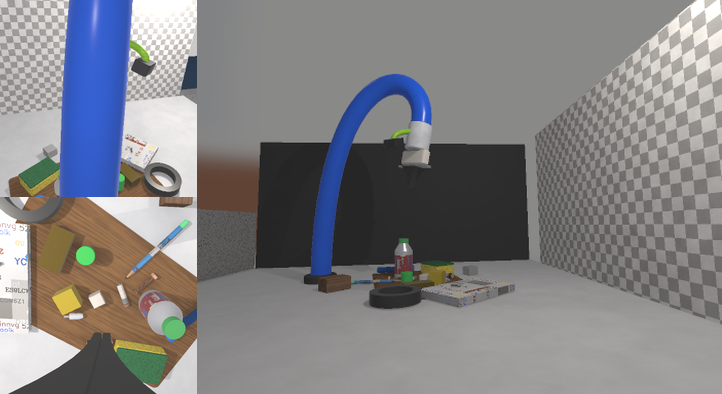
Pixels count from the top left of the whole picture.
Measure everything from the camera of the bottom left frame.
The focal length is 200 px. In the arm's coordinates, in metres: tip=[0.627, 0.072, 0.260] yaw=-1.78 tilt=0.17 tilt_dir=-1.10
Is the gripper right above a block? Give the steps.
Block: pixel (97, 299)
Going straight down, the gripper lands at: (97, 271)
Error right in the picture ≈ -0.002 m
Error up in the picture ≈ -0.047 m
Picture right, in the arm's axes = (cos(yaw), sin(yaw)) = (cos(-1.78), sin(-1.78)) = (-0.208, -0.978)
Picture up, in the arm's axes = (-sin(yaw), cos(yaw)) = (0.978, -0.208)
Move = error right * picture right + error up * picture up = -0.002 * (-0.208, -0.978) + (-0.047) * (0.978, -0.208) = (-0.046, 0.012) m
Goal = tip + move = (0.627, 0.072) + (-0.046, 0.012) = (0.581, 0.084) m
Length of the move = sqrt((-0.046)^2 + 0.012^2) = 0.048 m
Lined up (within 0.02 m)? 0.048 >= 0.02, so no
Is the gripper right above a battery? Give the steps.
Battery: pixel (123, 295)
Going straight down, the gripper lands at: (97, 271)
Error right in the picture ≈ 0.046 m
Error up in the picture ≈ -0.044 m
Picture right, in the arm's axes = (cos(yaw), sin(yaw)) = (cos(-1.78), sin(-1.78)) = (-0.208, -0.978)
Picture up, in the arm's axes = (-sin(yaw), cos(yaw)) = (0.978, -0.208)
Move = error right * picture right + error up * picture up = 0.046 * (-0.208, -0.978) + (-0.044) * (0.978, -0.208) = (-0.053, -0.036) m
Goal = tip + move = (0.627, 0.072) + (-0.053, -0.036) = (0.574, 0.036) m
Length of the move = sqrt((-0.053)^2 + (-0.036)^2) = 0.064 m
Lined up (within 0.02 m)? 0.064 >= 0.02, so no
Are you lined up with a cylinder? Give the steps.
Cylinder: pixel (85, 255)
Going straight down, the gripper lands at: (97, 271)
Error right in the picture ≈ -0.020 m
Error up in the picture ≈ 0.031 m
Picture right, in the arm's axes = (cos(yaw), sin(yaw)) = (cos(-1.78), sin(-1.78)) = (-0.208, -0.978)
Picture up, in the arm's axes = (-sin(yaw), cos(yaw)) = (0.978, -0.208)
Move = error right * picture right + error up * picture up = -0.020 * (-0.208, -0.978) + 0.031 * (0.978, -0.208) = (0.034, 0.013) m
Goal = tip + move = (0.627, 0.072) + (0.034, 0.013) = (0.661, 0.085) m
Length of the move = sqrt(0.034^2 + 0.013^2) = 0.036 m
Lined up (within 0.02 m)? 0.036 >= 0.02, so no
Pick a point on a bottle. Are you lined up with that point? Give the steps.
Bottle: pixel (162, 314)
Going straight down, the gripper lands at: (97, 271)
Error right in the picture ≈ 0.092 m
Error up in the picture ≈ -0.050 m
Picture right, in the arm's axes = (cos(yaw), sin(yaw)) = (cos(-1.78), sin(-1.78)) = (-0.208, -0.978)
Picture up, in the arm's axes = (-sin(yaw), cos(yaw)) = (0.978, -0.208)
Move = error right * picture right + error up * picture up = 0.092 * (-0.208, -0.978) + (-0.050) * (0.978, -0.208) = (-0.068, -0.080) m
Goal = tip + move = (0.627, 0.072) + (-0.068, -0.080) = (0.559, -0.008) m
Length of the move = sqrt((-0.068)^2 + (-0.080)^2) = 0.105 m
Lined up (within 0.02 m)? 0.105 >= 0.02, so no
